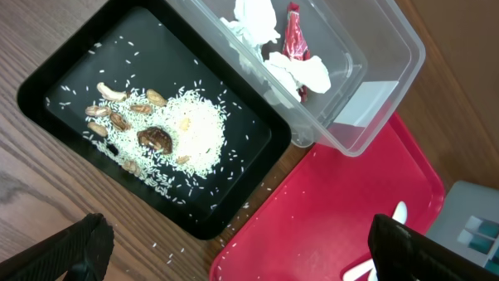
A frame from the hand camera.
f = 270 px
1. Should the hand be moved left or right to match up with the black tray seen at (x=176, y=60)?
Easy: left.
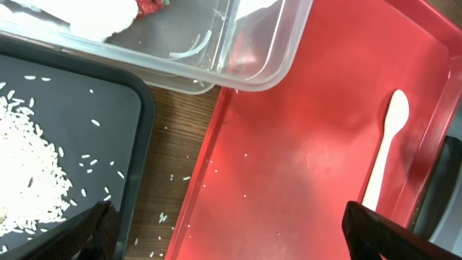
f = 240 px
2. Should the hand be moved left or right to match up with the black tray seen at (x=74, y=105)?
Easy: left.
